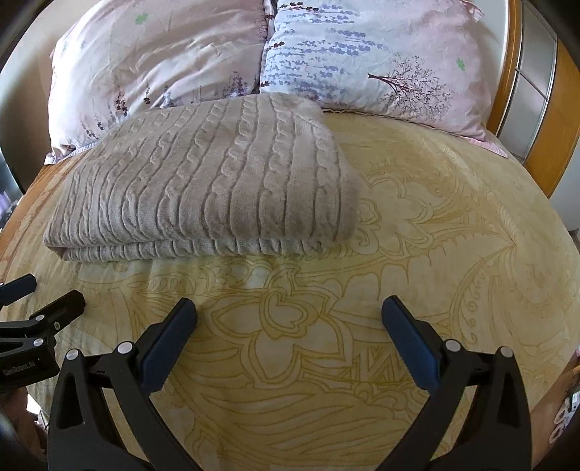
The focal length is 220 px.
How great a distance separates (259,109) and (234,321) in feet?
0.585

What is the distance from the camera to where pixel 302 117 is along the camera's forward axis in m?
0.169

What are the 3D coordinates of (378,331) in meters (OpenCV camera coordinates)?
(0.048, 0.052, 0.106)

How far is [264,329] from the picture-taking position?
4.28 inches

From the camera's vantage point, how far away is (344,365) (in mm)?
96

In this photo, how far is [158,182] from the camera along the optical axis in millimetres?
114

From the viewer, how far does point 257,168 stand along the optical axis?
0.123 m

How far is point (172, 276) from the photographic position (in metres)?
0.127

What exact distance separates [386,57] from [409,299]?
31.0cm

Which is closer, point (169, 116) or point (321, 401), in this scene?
point (321, 401)

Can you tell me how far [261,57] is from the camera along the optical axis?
272 millimetres

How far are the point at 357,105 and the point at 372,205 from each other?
0.653 ft

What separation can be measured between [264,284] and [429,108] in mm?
338

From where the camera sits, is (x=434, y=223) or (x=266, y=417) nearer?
(x=266, y=417)

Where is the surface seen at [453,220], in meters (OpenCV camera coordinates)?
(0.145, -0.013, 0.158)

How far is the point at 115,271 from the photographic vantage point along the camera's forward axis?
127mm

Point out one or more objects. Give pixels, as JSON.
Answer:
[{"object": "wooden headboard", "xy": [544, 120]}]

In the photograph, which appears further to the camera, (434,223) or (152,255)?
(434,223)
